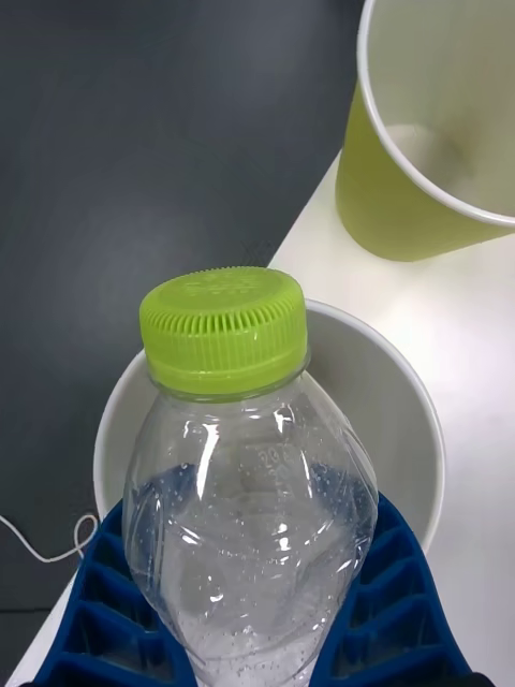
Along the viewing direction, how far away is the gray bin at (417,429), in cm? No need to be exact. 26 centimetres.
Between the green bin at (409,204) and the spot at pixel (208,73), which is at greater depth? The spot at pixel (208,73).
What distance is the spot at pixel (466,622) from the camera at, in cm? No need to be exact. 48 centimetres.
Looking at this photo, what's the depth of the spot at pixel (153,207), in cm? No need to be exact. 121 centimetres.
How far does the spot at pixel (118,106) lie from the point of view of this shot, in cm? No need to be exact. 122 centimetres.
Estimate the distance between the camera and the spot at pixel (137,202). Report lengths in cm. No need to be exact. 121 centimetres.
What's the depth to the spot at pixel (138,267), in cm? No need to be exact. 124 centimetres.
